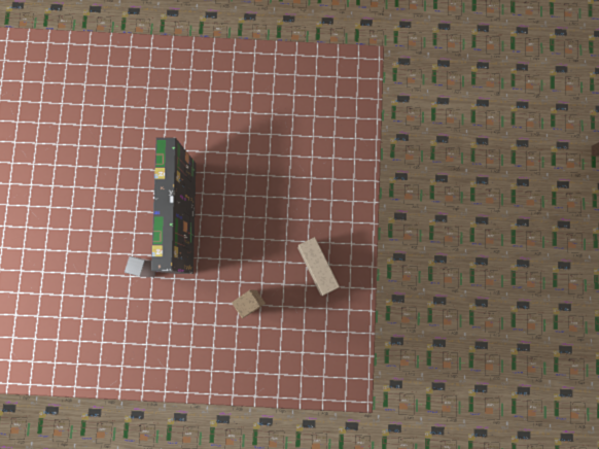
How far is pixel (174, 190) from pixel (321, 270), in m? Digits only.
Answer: 0.24
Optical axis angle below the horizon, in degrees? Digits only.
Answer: 81
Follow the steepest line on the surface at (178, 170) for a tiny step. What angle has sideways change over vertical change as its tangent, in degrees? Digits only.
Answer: 2
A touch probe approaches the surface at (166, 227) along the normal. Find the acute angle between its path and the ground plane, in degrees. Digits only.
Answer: 90
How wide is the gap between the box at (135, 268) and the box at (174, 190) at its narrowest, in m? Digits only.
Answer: 0.03
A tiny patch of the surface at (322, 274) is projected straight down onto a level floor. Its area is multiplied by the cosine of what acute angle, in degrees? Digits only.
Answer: 0
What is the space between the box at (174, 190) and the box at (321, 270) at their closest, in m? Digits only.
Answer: 0.17
